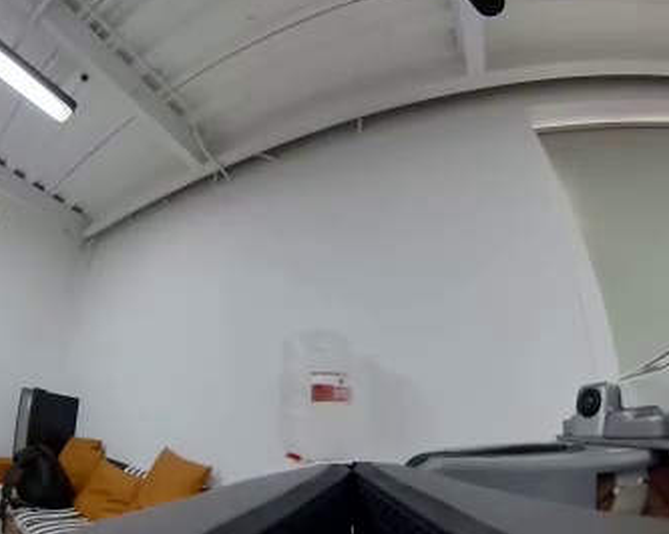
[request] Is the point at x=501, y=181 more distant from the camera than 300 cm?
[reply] no
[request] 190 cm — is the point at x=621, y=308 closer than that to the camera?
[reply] yes
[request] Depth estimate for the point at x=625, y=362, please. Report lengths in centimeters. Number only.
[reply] 90.3
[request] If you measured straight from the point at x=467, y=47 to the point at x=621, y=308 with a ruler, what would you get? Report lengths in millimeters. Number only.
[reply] 1582
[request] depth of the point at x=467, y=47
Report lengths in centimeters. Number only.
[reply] 147.6
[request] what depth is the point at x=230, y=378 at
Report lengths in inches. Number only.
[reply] 59.2
